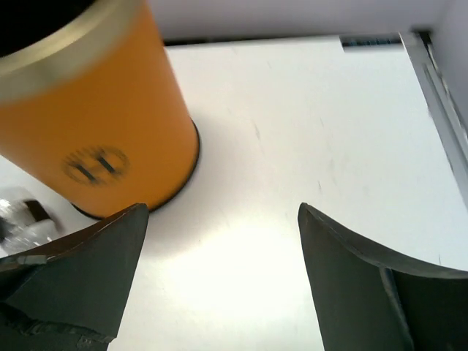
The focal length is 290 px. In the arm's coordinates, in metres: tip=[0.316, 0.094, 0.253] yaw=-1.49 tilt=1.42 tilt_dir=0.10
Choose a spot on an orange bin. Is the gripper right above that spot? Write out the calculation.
Orange bin: at (96, 122)
Spot straight below the gripper: (253, 291)
Offset right in the image ≈ -0.129 m
Offset up in the image ≈ 0.117 m
Image right, in the arm's axes = (cos(yaw), sin(yaw)) = (cos(-1.49), sin(-1.49)) = (0.081, -0.997)
Image up, in the arm's axes = (-sin(yaw), cos(yaw)) = (0.997, 0.081)
Move = offset right × image right + offset up × image up = -0.129 × (0.081, -0.997) + 0.117 × (0.997, 0.081) = (0.106, 0.138) m
Target = tip + move = (0.316, 0.094) + (0.106, 0.138) = (0.422, 0.232) m
Distance to move = √(0.106² + 0.138²) = 0.174 m
Lined up (within 0.02 m)? 0.174 ≥ 0.02, so no
